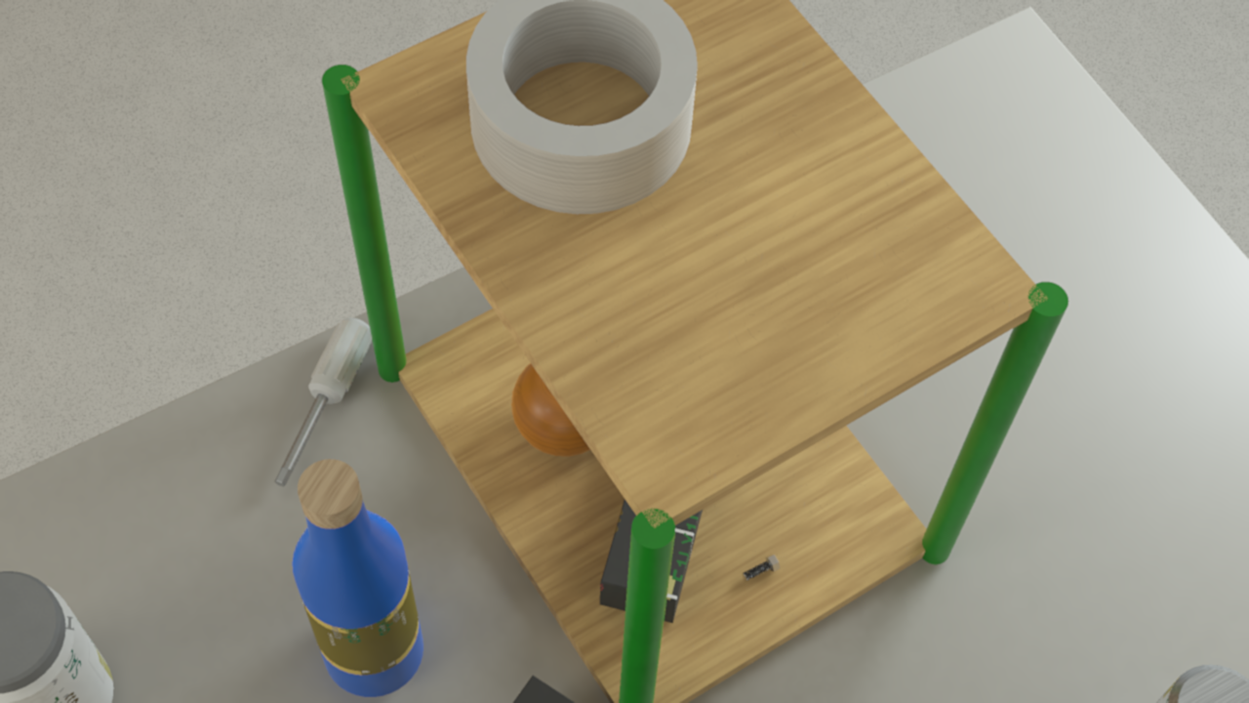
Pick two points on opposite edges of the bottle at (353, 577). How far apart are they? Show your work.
Actual size ~ 5.8 cm
Edge pixels: (298, 591), (407, 564)
Size in the image = sqrt((407 - 298)**2 + (591 - 564)**2) = 112 px
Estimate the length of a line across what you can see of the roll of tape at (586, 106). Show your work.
Actual size ~ 10.5 cm
Edge pixels: (469, 106), (693, 106)
Size in the image = 693 - 469 = 224 px
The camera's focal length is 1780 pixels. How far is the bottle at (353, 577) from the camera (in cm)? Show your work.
Depth = focal length * actual size / size in the image = 1780 * 5.8 / 112 = 92.2 cm
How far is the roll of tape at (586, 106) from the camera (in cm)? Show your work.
Depth = focal length * actual size / size in the image = 1780 * 10.5 / 224 = 83.4 cm
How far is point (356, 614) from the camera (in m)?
0.943
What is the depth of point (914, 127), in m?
1.276
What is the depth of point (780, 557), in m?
1.098
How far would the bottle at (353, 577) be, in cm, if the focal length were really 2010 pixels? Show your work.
Depth = focal length * actual size / size in the image = 2010 * 5.8 / 112 = 104.1 cm
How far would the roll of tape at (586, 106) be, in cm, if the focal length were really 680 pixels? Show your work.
Depth = focal length * actual size / size in the image = 680 * 10.5 / 224 = 31.9 cm
